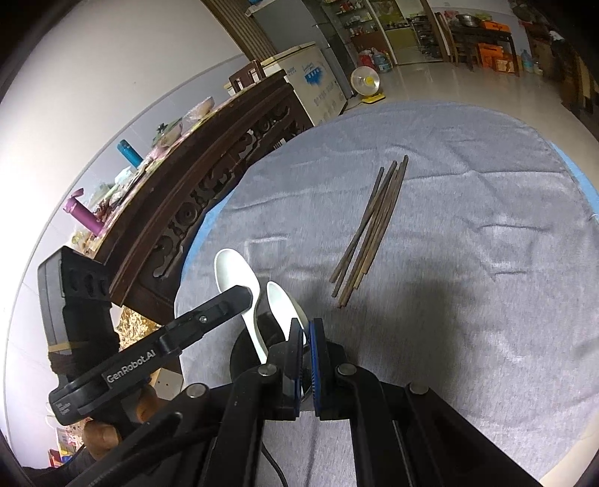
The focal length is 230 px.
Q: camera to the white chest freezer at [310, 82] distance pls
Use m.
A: 1.479
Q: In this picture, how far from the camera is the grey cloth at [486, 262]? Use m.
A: 0.197
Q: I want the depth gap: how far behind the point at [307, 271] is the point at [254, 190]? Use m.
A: 0.205
